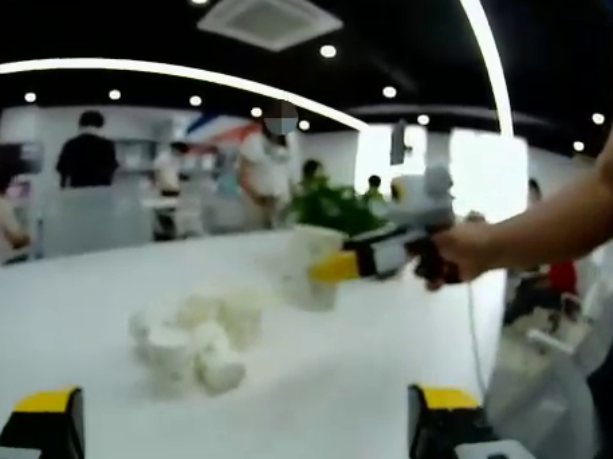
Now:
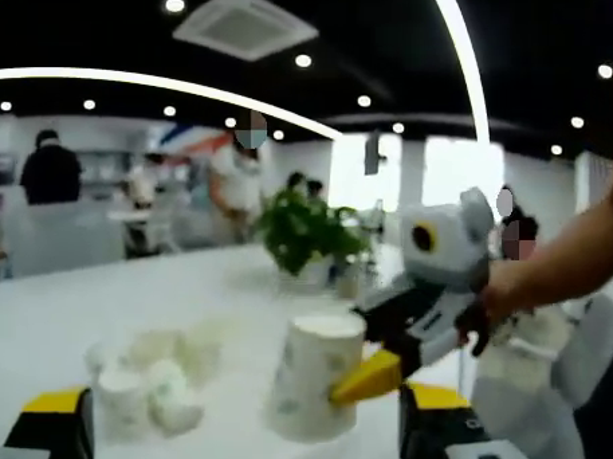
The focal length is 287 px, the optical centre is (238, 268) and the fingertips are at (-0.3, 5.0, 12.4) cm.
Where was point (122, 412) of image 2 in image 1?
[170, 368]
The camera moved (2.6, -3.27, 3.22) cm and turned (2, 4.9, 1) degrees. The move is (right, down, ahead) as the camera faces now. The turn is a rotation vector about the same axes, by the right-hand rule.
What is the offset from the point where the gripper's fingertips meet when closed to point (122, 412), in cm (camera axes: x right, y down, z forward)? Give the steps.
In image 1: (170, 368)
Lens distortion: too large to triangulate
Depth by eye ≈ 28.9 cm
Right of the camera ≈ -13.7 cm
Down from the camera ≈ 17.1 cm
Offset = (right, down, depth) - fingertips = (-13.7, 17.1, 28.9) - (-0.3, 5.0, 12.4) = (-13.4, 12.1, 16.5) cm
Is that point where the fingertips would close? no
